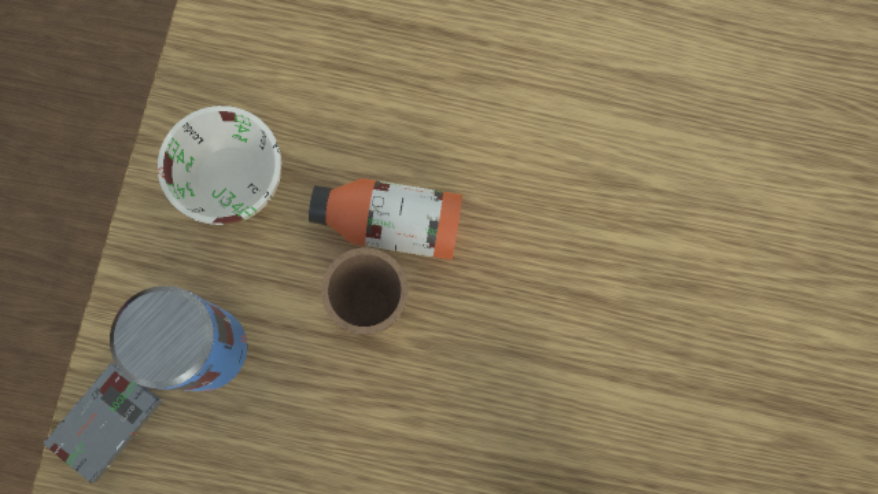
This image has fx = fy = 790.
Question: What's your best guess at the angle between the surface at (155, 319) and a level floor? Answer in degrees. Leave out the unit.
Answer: 0

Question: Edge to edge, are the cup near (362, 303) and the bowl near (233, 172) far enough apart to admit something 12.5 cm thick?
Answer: No

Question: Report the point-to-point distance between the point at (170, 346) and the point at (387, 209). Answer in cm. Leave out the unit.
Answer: 18.7

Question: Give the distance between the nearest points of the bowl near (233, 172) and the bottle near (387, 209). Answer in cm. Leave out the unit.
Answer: 2.7

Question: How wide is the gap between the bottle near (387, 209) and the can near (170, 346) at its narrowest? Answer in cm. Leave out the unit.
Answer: 9.3

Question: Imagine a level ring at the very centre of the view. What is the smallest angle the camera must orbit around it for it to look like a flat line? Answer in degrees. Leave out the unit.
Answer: 79

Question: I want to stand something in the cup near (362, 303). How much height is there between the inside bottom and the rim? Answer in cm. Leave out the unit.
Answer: 8.7

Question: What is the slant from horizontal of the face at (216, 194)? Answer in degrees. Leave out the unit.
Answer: 1

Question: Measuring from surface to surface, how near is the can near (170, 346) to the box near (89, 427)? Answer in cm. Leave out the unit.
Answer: 1.8

